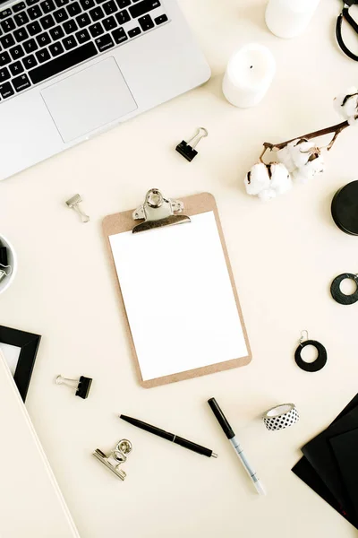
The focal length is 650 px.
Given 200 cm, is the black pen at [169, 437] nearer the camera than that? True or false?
true
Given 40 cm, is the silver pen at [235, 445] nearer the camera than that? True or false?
false
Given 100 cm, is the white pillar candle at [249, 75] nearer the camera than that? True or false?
true
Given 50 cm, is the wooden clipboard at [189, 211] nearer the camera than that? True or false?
false
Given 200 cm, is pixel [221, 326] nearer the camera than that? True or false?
true
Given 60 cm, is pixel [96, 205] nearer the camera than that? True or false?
false
